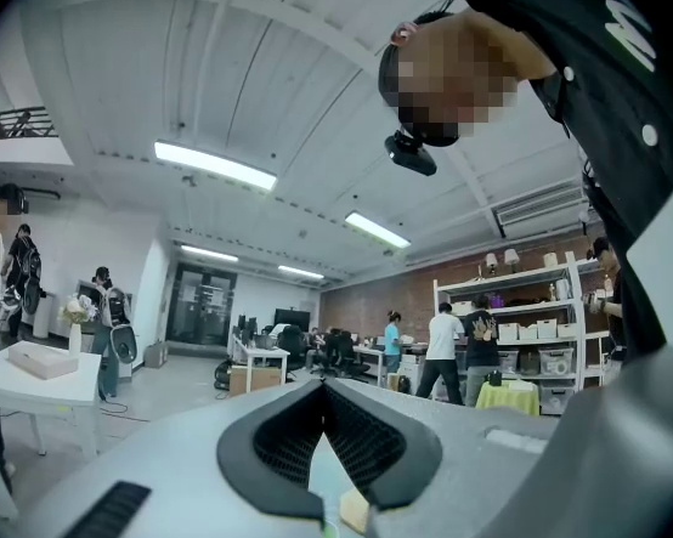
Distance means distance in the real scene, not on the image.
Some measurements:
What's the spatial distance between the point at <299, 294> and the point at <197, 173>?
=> 15.2 feet.
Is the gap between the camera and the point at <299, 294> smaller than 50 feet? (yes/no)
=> Yes.
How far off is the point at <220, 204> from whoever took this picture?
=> 8.5 feet.
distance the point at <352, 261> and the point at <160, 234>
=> 14.2 feet.
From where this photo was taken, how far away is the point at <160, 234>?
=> 8.8 feet.
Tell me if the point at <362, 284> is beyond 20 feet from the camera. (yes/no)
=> No.
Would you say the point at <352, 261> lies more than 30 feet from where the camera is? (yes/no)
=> No.
